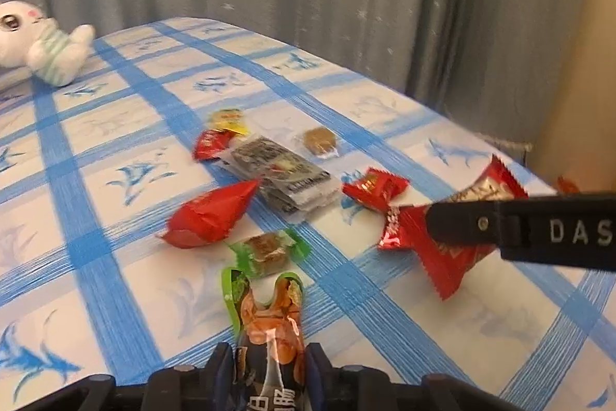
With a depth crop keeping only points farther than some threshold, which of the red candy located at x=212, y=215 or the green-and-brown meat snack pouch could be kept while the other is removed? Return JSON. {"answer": "the red candy"}
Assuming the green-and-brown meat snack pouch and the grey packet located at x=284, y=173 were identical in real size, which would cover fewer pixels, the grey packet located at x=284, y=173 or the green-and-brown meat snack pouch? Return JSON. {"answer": "the grey packet"}
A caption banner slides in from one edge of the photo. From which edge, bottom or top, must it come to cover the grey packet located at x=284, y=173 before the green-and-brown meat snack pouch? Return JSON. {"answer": "top"}
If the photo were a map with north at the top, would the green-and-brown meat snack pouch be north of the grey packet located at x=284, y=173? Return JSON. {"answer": "no"}
